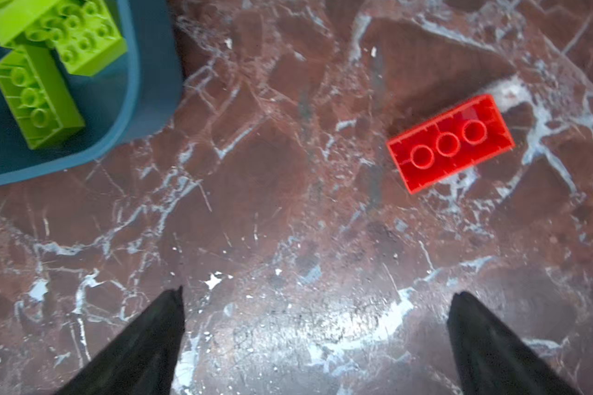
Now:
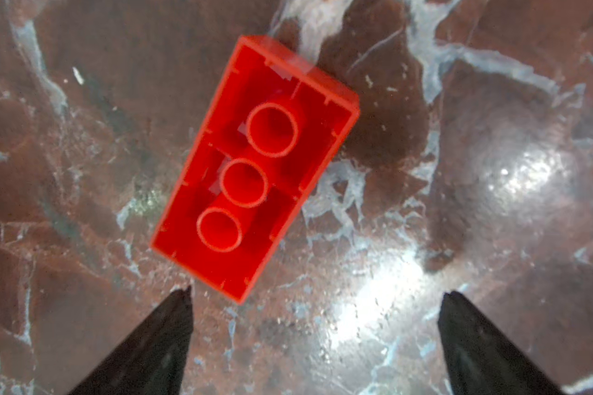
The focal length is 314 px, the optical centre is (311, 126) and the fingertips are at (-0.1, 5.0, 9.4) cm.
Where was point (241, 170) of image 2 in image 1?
[447, 138]
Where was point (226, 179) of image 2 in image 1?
[442, 138]
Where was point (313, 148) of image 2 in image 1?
[480, 149]
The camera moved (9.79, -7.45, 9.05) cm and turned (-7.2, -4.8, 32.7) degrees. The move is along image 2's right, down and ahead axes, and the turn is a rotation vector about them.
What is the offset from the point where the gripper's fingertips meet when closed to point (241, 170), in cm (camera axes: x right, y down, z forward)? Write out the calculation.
In image 1: (447, 138)
Lens distortion: small
Corrected for the turn = (447, 138) rotated by (7.2, 4.8, -32.7) degrees = (453, 13)
Shift in x = 453 - 241 = 212 px
Pixels from centre = 453 - 311 = 142 px
Depth = (focal length × move right - pixels from centre × move ahead) / shift = (314 × 9.79 - 142 × 9.05) / 212 = (3074.06 - 1285.1) / 212 = 1788.96 / 212 = 8.4 cm
Right of the camera = (x - centre x) × depth / focal length = (241 - 311) × 8.4 / 314 = -1.9 cm
Down from the camera = (y - centre y) × depth / focal length = (170 - 126) × 8.4 / 314 = 1.2 cm
Offset = (right, down, depth) - fingertips = (-1.9, 1.2, 8.4) - (-0.1, 5.0, 9.4) = (-1.8, -3.8, -1.0) cm
Would the fingertips close on that exact spot? no
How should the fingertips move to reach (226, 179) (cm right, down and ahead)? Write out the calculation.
In image 1: (442, 138)
Lens distortion: small
Corrected for the turn = (442, 138) rotated by (7.2, 4.8, -32.7) degrees = (449, 16)
Shift in x = 449 - 226 = 223 px
Pixels from centre = 449 - 311 = 138 px
Depth = (focal length × move right - pixels from centre × move ahead) / shift = (314 × 9.79 - 138 × 9.05) / 223 = (3074.06 - 1248.9) / 223 = 1825.16 / 223 = 8.2 cm
Right of the camera = (x - centre x) × depth / focal length = (226 - 311) × 8.2 / 314 = -2.2 cm
Down from the camera = (y - centre y) × depth / focal length = (179 - 126) × 8.2 / 314 = 1.4 cm
Offset = (right, down, depth) - fingertips = (-2.2, 1.4, 8.2) - (-0.1, 5.0, 9.4) = (-2.1, -3.6, -1.2) cm
Would the fingertips close on that exact spot? no
